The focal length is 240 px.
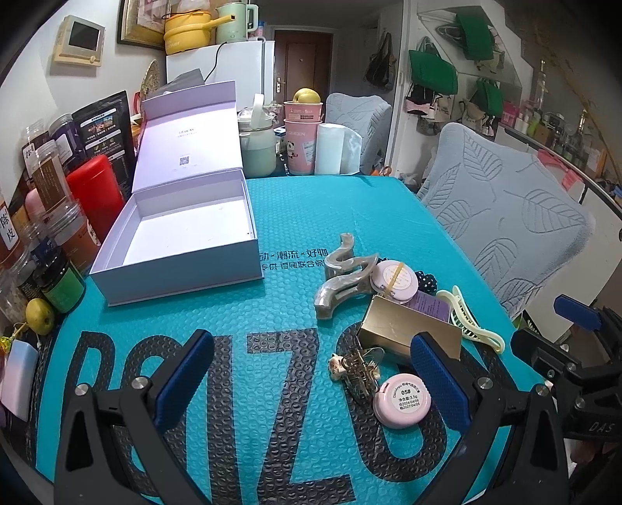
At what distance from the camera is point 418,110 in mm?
1471

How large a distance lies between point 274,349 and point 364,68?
2997mm

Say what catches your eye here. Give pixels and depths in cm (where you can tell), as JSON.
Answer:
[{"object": "red canister", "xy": [97, 190]}, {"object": "pale yellow clip", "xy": [470, 323], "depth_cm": 22.0}, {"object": "small metal clip", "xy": [360, 373], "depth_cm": 17.8}, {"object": "open empty lavender box", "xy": [187, 249]}, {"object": "green kettle jug", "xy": [255, 144], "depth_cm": 45.0}, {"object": "gold box", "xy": [408, 330], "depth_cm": 19.4}]

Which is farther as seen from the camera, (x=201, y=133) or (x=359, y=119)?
(x=359, y=119)

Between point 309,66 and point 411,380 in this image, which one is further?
point 309,66

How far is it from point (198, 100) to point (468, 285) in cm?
63.8

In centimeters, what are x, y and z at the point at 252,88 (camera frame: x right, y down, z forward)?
(-25.9, -79.5, 85.4)

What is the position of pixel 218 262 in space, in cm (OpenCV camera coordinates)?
(-10.0, 0.0, 24.9)

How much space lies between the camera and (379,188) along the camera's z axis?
471 millimetres

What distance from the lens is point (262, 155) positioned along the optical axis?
0.47 meters

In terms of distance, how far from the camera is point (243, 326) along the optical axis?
232 millimetres

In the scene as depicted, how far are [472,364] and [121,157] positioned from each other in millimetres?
675

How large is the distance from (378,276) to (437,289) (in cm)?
9.9

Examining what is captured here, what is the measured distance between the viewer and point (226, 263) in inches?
9.97

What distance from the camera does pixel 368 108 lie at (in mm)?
677

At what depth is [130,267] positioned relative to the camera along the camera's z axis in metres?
0.21

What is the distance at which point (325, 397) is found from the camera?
183 millimetres

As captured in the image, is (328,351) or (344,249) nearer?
(328,351)
